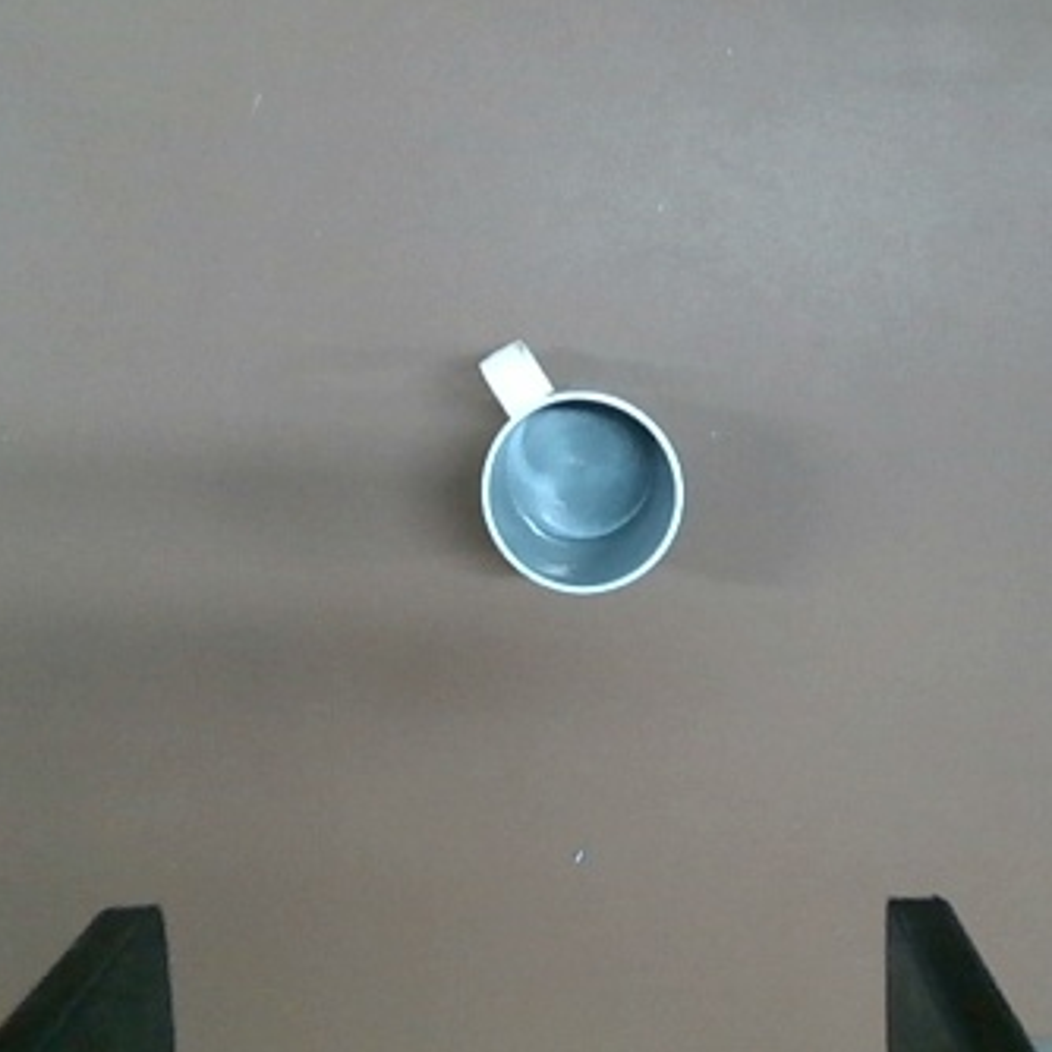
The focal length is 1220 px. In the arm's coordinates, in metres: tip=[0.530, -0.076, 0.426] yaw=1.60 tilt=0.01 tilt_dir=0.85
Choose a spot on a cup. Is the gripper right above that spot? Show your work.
Cup: at (581, 489)
Spot straight below the gripper: (572, 490)
Gap right in the picture ≈ 0.004 m
Gap up in the picture ≈ 0.000 m
Picture right, in the arm's axes = (cos(yaw), sin(yaw)) = (cos(1.60), sin(1.60)) = (-0.029, 1.000)
Picture up, in the arm's axes = (-sin(yaw), cos(yaw)) = (-1.000, -0.029)
Move = gap right × picture right + gap up × picture up = 0.004 × (-0.029, 1.000) + 0.000 × (-1.000, -0.029) = (0.000, 0.004) m
New position = tip + move = (0.530, -0.076) + (0.000, 0.004) = (0.530, -0.072) m
Distance to move = √(0.000² + 0.004²) = 0.004 m
Lined up (within 0.02 m)? 0.004 < 0.02, so yes
